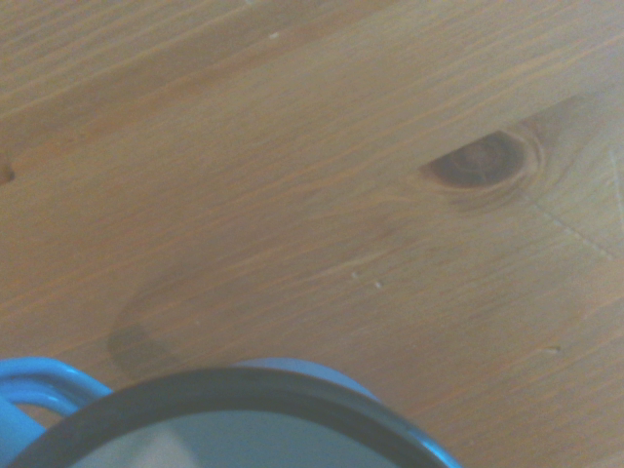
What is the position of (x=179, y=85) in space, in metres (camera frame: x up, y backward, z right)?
(0.046, -0.174, -0.038)

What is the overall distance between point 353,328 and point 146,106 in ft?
0.29

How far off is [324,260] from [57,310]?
0.08 metres

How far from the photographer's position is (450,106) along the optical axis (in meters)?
0.17

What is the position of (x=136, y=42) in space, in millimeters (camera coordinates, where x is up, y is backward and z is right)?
(59, -176, -51)

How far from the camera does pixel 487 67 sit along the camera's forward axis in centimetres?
17.1

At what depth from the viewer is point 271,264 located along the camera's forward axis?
16.7 cm

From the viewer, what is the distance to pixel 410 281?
0.17m

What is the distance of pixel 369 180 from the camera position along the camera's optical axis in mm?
169

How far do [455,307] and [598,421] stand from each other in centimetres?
4.8

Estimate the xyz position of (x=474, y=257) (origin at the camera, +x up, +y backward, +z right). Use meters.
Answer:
(-0.005, -0.165, 0.046)

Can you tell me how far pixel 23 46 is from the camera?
177 millimetres

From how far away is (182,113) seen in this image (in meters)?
0.17

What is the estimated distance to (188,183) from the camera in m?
0.17

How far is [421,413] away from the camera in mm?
162

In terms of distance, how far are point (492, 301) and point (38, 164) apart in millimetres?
135

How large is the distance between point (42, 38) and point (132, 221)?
0.06 m
